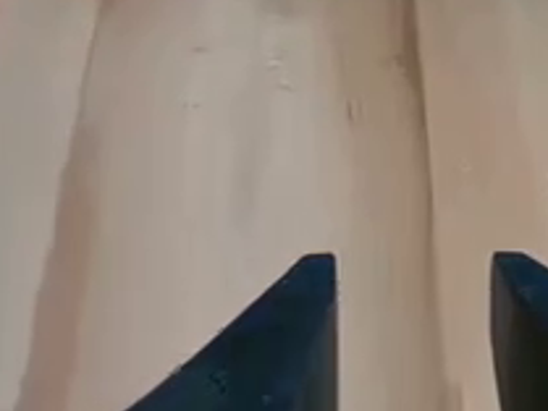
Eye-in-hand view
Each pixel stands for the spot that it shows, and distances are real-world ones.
Query: Estimate the distance that separates pixel (x=313, y=147) and pixel (x=371, y=302). Reply in plain English.
Result: Taking depth into account, pixel (x=313, y=147) and pixel (x=371, y=302) are 68 mm apart.
Query: Give me the depth of pixel (x=462, y=352). Reply in plain English.
Result: The photo places pixel (x=462, y=352) at a depth of 294 mm.
Query: Say which is nearer to the lens: pixel (x=371, y=302) or pixel (x=457, y=40). Reply in plain English.
Result: Between pixel (x=371, y=302) and pixel (x=457, y=40), the lens is nearest to pixel (x=371, y=302).
Query: How far away from the viewer does pixel (x=1, y=163) sit? Reply in plain English.
Result: From the lens, pixel (x=1, y=163) is about 327 mm away.
Query: What's the z-distance of pixel (x=116, y=215) from the camera? Reply in plain English.
Result: The camera sees pixel (x=116, y=215) at a depth of 317 mm.
Query: Say the depth of pixel (x=326, y=213). Reply in plain English.
Result: In this image, the depth of pixel (x=326, y=213) is roughly 320 mm.
Query: Compute the norm of the vector from pixel (x=457, y=40) to pixel (x=116, y=215). Reply in plain English.
Result: The direct distance between pixel (x=457, y=40) and pixel (x=116, y=215) works out to 163 mm.
